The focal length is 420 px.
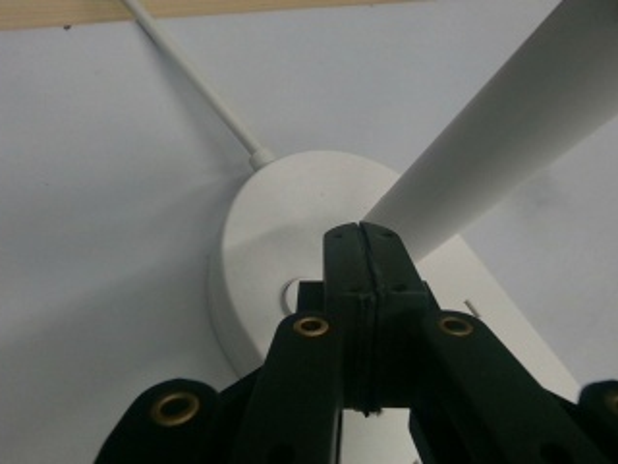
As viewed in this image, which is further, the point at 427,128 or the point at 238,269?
the point at 427,128

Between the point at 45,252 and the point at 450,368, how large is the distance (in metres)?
0.14

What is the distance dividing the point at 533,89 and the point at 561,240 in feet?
0.67

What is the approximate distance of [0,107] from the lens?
161mm

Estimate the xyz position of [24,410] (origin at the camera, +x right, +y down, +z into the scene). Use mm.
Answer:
(-82, 52, 122)

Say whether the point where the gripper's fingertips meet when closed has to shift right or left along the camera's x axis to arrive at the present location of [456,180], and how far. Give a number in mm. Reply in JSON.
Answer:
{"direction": "right", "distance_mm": 22}

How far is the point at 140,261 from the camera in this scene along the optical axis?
15.3 cm

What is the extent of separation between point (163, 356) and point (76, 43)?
0.14 metres

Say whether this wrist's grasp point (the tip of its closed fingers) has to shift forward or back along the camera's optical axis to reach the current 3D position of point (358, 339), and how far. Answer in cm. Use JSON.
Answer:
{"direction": "back", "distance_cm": 3.6}

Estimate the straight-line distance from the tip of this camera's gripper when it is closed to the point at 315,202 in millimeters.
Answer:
46

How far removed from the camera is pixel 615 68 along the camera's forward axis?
0.217ft

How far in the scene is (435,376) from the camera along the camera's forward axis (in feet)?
0.22

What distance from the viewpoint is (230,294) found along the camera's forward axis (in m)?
0.13

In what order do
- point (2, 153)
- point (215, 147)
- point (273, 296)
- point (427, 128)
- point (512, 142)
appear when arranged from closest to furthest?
point (512, 142) < point (273, 296) < point (2, 153) < point (215, 147) < point (427, 128)

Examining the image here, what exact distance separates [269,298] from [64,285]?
0.229 ft

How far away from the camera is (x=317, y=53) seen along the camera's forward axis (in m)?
0.24

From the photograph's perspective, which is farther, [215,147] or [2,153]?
[215,147]

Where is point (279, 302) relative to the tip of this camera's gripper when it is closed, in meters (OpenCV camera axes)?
(-0.022, 0.014, 0.017)

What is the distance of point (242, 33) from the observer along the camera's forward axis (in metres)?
0.23

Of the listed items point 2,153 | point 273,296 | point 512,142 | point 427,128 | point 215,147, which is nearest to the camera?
point 512,142

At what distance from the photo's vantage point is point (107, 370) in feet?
0.44

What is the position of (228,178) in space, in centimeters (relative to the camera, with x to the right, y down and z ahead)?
(-3.4, -2.3, 18.2)

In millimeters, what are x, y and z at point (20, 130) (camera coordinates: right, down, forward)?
(-109, -38, 159)

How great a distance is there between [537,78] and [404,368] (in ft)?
0.19

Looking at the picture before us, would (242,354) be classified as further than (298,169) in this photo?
No

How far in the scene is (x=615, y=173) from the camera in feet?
0.99

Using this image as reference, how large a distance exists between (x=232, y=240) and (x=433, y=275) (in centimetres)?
7.5
